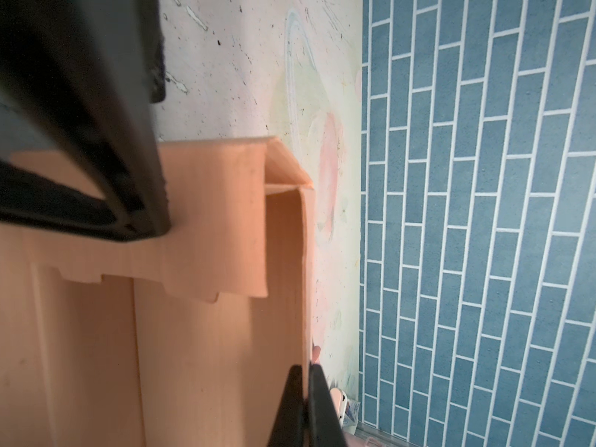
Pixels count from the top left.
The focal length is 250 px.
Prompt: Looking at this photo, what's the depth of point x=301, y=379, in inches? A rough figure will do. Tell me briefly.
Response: Point x=301, y=379 is at a depth of 3 inches.

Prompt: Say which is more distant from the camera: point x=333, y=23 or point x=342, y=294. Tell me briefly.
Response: Comparing how far point x=333, y=23 and point x=342, y=294 are from the camera, the farther is point x=342, y=294.

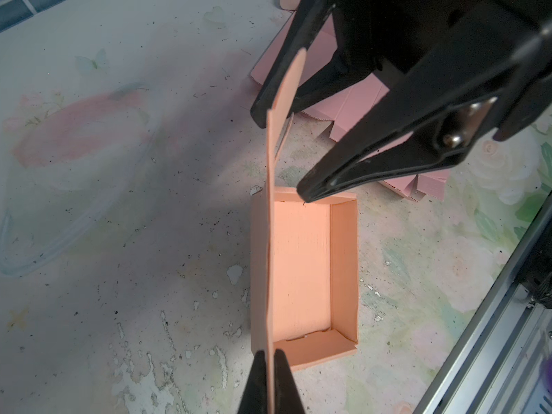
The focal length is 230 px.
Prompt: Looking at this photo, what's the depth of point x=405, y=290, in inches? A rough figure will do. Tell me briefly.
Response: Point x=405, y=290 is at a depth of 12 inches.

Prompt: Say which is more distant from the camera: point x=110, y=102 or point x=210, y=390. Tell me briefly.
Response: Comparing how far point x=110, y=102 and point x=210, y=390 are from the camera, the farther is point x=110, y=102.

